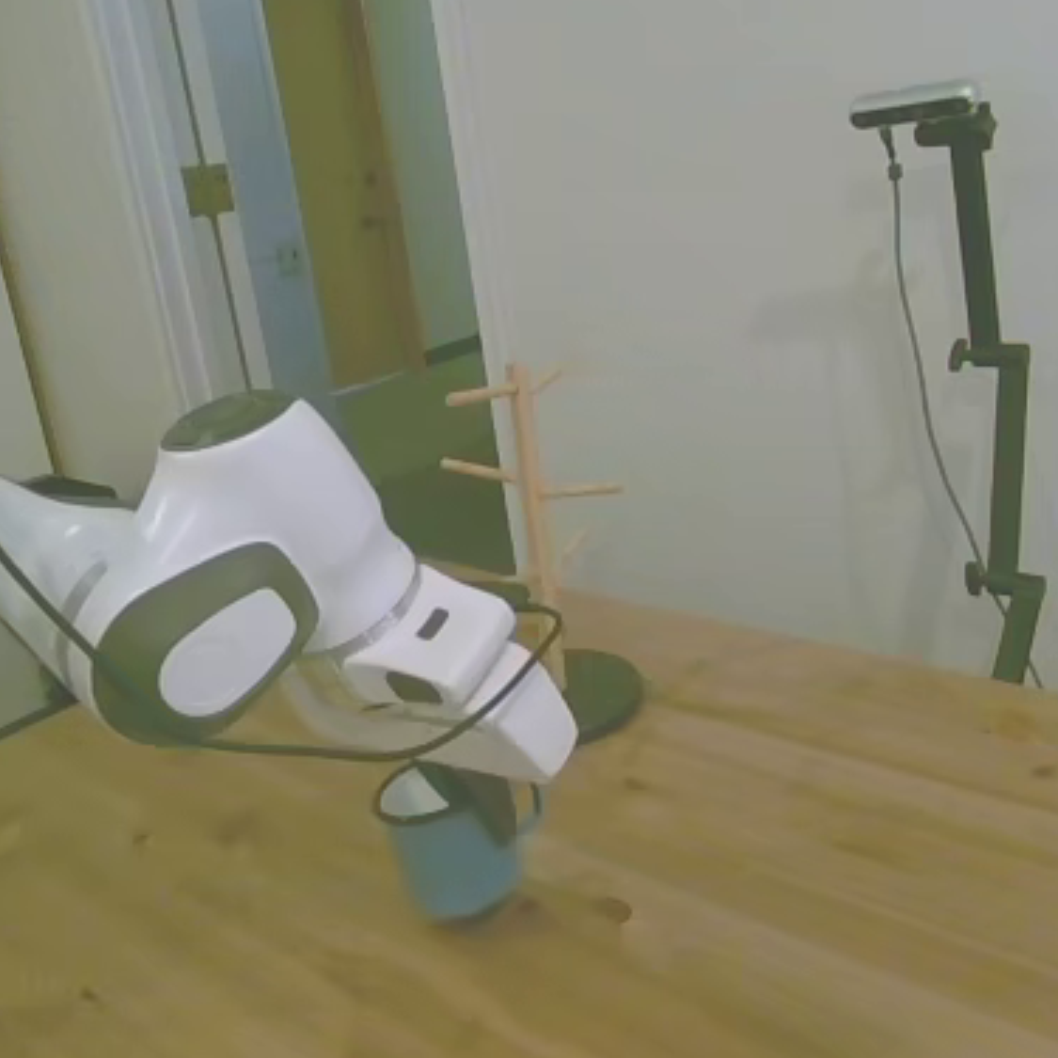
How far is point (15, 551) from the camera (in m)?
0.57
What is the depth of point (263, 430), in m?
0.54
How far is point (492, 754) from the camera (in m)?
0.62
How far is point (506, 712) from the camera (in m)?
0.58
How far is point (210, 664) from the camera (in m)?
0.52
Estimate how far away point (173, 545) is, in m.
0.52
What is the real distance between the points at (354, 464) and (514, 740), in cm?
16.9
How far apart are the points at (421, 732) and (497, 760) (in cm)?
5.3
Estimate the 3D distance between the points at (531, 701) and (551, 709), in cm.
1.6
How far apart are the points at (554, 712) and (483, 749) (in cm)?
4.8
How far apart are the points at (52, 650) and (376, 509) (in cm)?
17.2
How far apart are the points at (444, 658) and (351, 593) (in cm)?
5.9
